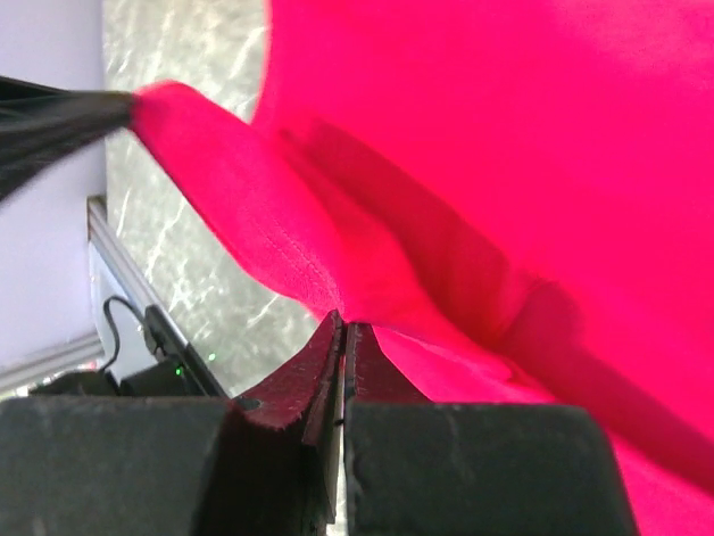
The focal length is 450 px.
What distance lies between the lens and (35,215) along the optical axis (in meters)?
0.587

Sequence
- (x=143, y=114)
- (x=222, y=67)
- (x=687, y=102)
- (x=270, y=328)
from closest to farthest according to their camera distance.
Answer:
(x=687, y=102) → (x=143, y=114) → (x=222, y=67) → (x=270, y=328)

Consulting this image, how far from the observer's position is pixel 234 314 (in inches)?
16.12

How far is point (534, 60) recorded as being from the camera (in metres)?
0.168

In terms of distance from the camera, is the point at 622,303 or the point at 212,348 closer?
the point at 622,303

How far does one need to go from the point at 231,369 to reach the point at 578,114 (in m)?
0.386

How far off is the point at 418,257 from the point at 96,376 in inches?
15.44

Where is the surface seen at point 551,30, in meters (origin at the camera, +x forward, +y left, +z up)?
(0.161, -0.071, 0.087)

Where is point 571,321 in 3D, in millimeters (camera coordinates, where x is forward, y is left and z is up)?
(186, -90, -23)

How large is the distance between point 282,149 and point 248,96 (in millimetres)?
60

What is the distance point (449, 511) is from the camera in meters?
0.029

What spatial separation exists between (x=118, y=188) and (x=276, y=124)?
1.108 feet

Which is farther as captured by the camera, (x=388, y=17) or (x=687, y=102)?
(x=388, y=17)

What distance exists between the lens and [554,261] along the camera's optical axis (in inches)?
7.24

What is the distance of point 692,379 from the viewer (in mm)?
160

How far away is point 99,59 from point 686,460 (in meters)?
0.614

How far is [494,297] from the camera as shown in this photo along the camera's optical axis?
0.208 m

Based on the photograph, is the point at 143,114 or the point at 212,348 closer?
the point at 143,114

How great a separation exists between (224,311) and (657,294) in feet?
1.162

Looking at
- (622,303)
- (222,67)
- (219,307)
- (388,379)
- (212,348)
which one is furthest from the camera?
(212,348)

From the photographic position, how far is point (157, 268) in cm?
51.3

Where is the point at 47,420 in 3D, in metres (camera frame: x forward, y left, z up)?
(0.034, 0.023, -0.011)

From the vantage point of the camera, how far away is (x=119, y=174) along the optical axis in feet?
1.702
